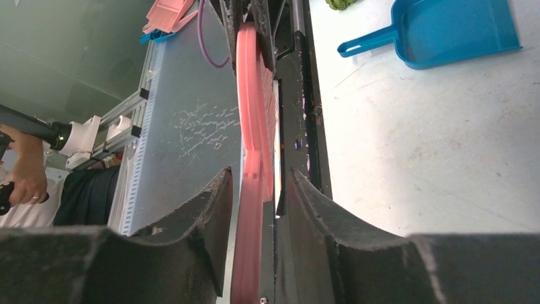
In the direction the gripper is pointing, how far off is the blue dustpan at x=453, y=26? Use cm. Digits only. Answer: 23.5
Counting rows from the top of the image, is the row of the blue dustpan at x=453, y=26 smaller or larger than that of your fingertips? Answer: smaller
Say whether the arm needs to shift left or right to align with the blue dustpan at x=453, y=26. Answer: right
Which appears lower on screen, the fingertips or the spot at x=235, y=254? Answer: the spot at x=235, y=254
